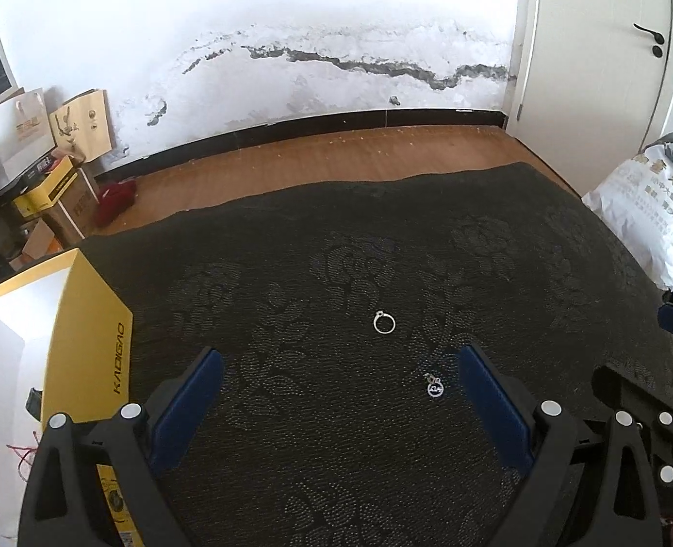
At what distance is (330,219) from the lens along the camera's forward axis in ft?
1.148

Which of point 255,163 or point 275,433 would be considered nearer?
point 275,433

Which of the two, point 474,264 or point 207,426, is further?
point 474,264

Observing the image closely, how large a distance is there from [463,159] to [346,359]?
1.337m

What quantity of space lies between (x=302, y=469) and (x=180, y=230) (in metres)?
0.321

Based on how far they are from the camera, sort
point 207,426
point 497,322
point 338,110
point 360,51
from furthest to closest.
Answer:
1. point 338,110
2. point 360,51
3. point 497,322
4. point 207,426

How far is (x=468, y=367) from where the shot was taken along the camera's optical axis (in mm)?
100

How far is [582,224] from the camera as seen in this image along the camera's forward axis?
335 mm

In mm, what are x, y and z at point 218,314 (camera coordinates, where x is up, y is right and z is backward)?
(-40, -115, -274)

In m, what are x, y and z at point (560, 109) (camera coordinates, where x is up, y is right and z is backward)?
(0.816, 1.136, -1.007)

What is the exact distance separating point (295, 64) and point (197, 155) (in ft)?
2.230

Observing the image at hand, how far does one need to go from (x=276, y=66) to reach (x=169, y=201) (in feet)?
2.603

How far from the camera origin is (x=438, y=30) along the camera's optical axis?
1.066 m

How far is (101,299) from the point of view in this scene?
212mm

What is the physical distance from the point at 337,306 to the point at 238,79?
1.335 meters

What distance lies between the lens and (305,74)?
46.40 inches

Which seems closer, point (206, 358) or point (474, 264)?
point (206, 358)

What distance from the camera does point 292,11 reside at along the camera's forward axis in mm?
920

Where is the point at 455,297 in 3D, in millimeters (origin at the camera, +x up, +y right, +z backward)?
(-24, 117, -275)

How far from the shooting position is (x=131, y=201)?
3.827 ft

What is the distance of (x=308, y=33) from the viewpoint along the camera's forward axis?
102.1cm

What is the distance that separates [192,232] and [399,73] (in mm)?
1407

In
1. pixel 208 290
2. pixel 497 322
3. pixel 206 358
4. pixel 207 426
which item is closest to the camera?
pixel 206 358
